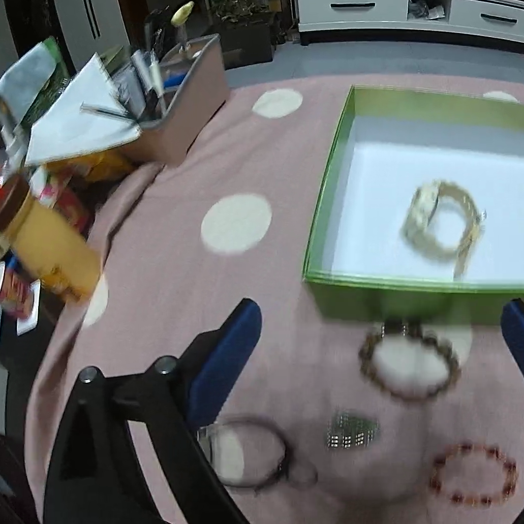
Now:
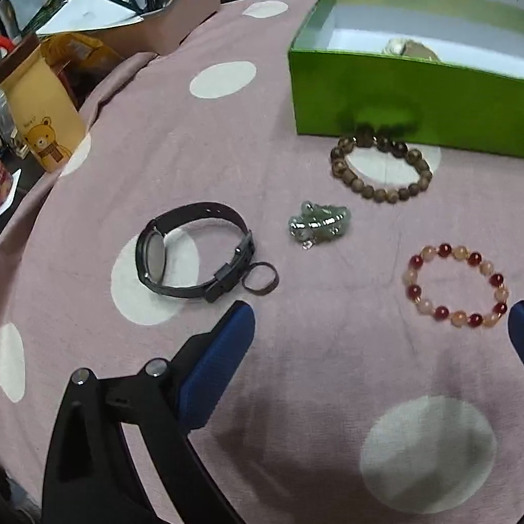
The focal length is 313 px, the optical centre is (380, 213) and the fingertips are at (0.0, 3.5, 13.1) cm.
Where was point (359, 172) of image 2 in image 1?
[388, 368]
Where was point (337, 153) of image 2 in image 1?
[365, 352]
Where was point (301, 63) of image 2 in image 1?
[320, 287]
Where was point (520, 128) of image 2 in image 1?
out of view
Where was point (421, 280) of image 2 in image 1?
[443, 475]
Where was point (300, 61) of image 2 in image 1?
[319, 286]
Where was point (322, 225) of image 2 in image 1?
[355, 442]
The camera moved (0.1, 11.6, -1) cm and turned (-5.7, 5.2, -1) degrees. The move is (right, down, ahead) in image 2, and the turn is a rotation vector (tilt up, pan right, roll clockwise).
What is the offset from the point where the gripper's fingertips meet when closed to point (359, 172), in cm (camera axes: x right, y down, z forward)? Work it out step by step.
In image 1: (388, 368)
Lens distortion: too large to triangulate
Estimated depth ≈ 21.5 cm
Right of the camera = (x - centre x) · depth / focal length = (359 - 380) · 21.5 / 313 = -1.4 cm
Down from the camera = (y - centre y) · depth / focal length = (172 - 213) · 21.5 / 313 = -2.8 cm
From the fingertips = (right, down, depth) - fingertips = (-1.4, -2.8, 21.5) - (0.0, 3.5, 13.1) = (-1.4, -6.3, 8.4) cm
Between the fingers? no
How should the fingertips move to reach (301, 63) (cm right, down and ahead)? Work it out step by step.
In image 1: (320, 287)
Lens distortion: too large to triangulate
Estimated depth ≈ 17.6 cm
Right of the camera ≈ -4.9 cm
Down from the camera ≈ -9.4 cm
From the fingertips = (right, down, depth) - fingertips = (-4.9, -9.4, 17.6) - (0.0, 3.5, 13.1) = (-4.9, -12.9, 4.5) cm
Between the fingers? no
